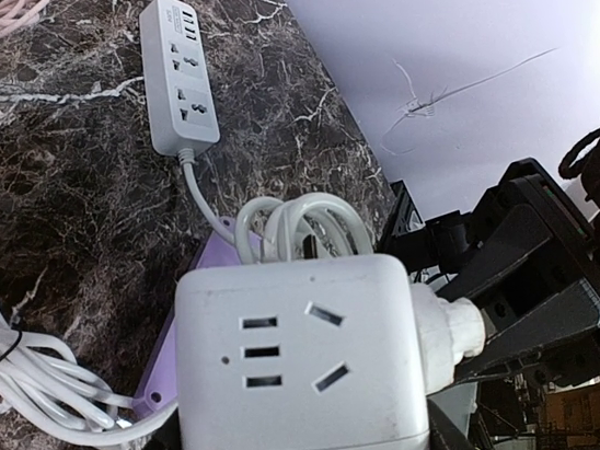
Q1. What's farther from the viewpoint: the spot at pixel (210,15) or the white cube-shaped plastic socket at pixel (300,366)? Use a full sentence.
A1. For the spot at pixel (210,15) versus the white cube-shaped plastic socket at pixel (300,366), the deeper object is the spot at pixel (210,15).

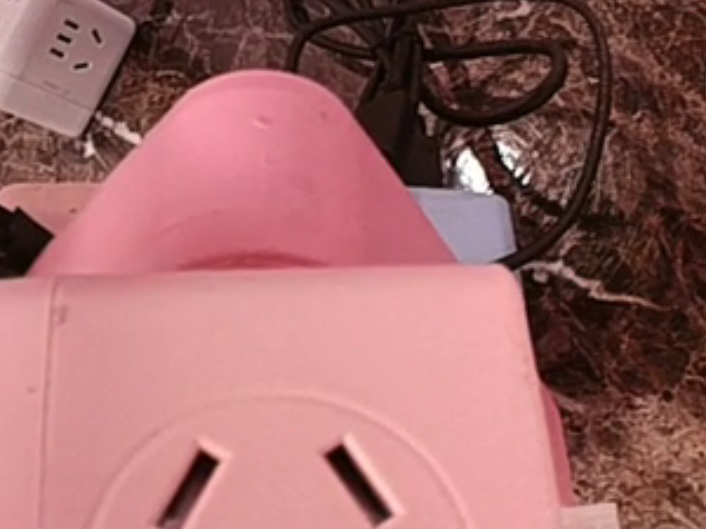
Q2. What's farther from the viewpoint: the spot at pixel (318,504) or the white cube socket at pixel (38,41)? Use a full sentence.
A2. For the spot at pixel (318,504) versus the white cube socket at pixel (38,41), the deeper object is the white cube socket at pixel (38,41).

